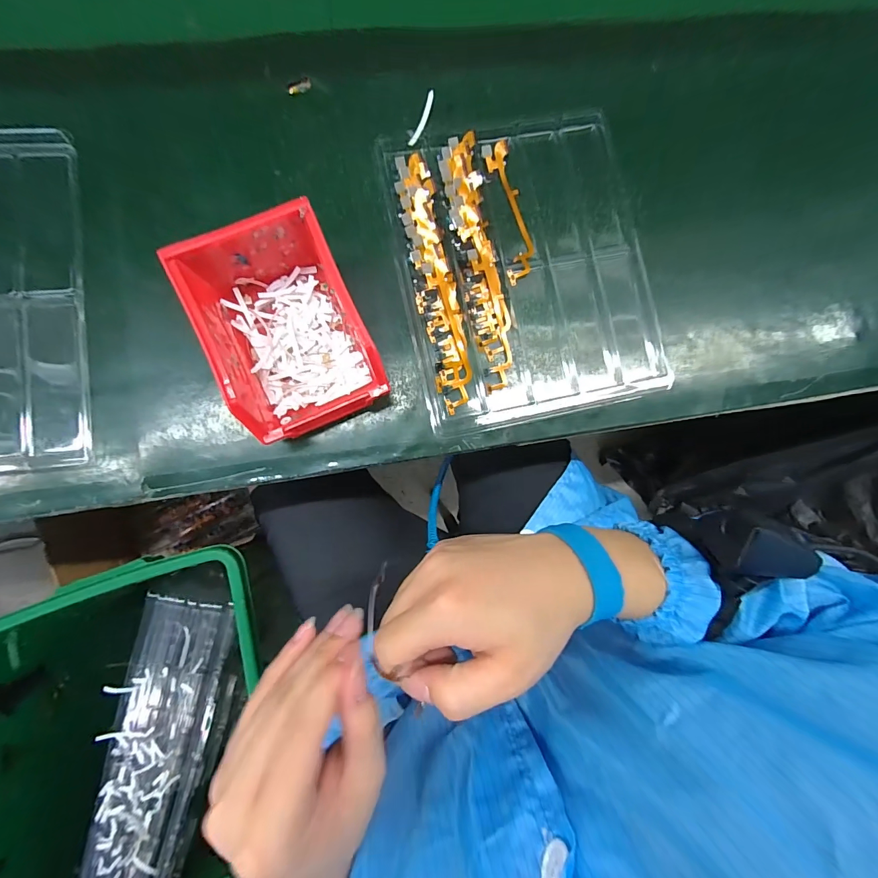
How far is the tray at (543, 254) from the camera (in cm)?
35.8
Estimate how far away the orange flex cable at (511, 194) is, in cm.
35.7
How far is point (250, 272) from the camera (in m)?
0.26
